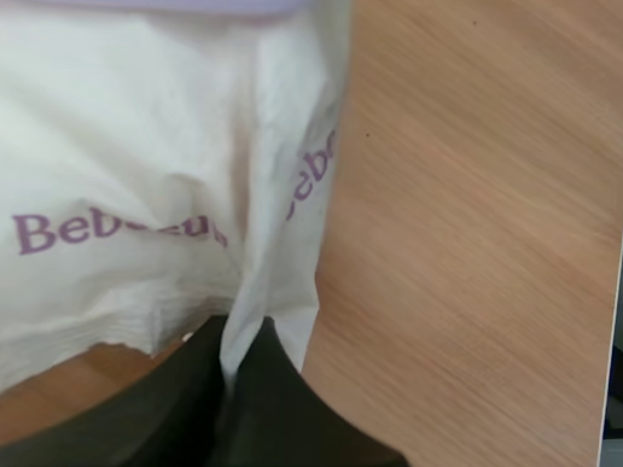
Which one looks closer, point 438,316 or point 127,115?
point 127,115

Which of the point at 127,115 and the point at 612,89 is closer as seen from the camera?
the point at 127,115

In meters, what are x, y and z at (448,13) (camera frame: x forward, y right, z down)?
(0.285, 0.084, -0.135)

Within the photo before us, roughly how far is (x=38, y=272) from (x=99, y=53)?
43 mm

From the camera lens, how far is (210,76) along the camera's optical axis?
0.089 metres

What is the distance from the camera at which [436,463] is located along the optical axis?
0.158 metres

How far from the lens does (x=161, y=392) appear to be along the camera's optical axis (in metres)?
0.077

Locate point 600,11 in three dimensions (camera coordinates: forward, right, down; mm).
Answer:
(369, 228, -176)

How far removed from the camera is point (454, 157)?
22.9cm

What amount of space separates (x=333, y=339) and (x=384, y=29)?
0.579 feet

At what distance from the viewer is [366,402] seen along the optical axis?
0.519 ft

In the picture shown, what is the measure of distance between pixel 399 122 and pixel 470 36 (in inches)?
4.08

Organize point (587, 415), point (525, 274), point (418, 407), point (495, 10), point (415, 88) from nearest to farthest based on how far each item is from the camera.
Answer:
point (418, 407) → point (587, 415) → point (525, 274) → point (415, 88) → point (495, 10)

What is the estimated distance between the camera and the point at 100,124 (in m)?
0.083

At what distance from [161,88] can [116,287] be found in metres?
0.043

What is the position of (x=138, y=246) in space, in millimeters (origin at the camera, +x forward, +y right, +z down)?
(96, -36, 3)

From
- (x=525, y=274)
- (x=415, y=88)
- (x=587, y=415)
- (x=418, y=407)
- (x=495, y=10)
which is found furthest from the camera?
(x=495, y=10)

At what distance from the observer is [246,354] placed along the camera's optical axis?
9.4 centimetres

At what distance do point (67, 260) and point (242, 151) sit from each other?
0.133ft

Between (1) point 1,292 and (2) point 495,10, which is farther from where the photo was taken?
(2) point 495,10

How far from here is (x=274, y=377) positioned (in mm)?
81

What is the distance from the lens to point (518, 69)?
287 mm

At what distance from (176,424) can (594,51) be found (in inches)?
14.98
